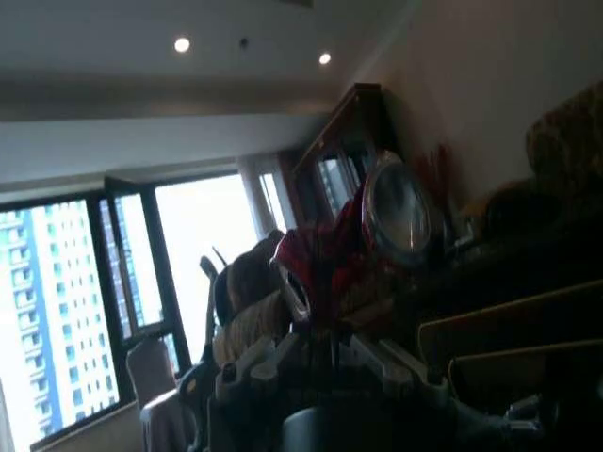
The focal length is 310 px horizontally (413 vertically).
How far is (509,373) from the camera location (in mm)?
784

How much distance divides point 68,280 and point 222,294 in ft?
7.358

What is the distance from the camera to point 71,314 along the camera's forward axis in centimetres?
302.4

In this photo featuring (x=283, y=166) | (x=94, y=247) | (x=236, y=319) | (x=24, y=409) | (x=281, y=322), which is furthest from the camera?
(x=283, y=166)

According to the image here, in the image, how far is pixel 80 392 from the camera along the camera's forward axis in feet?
9.575

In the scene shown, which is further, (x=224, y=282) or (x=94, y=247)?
(x=94, y=247)

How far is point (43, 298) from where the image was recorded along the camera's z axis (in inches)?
115.53

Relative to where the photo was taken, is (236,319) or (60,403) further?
(60,403)

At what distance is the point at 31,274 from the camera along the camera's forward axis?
293.1 cm

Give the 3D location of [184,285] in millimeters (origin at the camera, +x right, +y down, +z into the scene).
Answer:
(-1440, 510, 3638)

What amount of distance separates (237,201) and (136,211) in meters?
1.257

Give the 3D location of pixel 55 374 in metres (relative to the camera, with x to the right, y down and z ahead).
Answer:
(-2.341, 1.025, 2.850)

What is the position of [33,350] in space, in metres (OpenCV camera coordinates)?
(-2.498, 0.844, 2.802)

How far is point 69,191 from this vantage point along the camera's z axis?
10.770 feet

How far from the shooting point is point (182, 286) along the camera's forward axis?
3.628 metres

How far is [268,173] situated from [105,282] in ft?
7.323

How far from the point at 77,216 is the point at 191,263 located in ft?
4.038

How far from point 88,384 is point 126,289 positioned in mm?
744

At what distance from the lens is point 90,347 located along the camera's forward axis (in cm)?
304.3

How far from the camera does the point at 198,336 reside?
354.2 cm

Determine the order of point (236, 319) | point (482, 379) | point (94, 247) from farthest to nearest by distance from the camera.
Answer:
point (94, 247) → point (236, 319) → point (482, 379)

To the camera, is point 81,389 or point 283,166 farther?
point 283,166

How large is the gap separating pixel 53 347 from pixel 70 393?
36.0cm
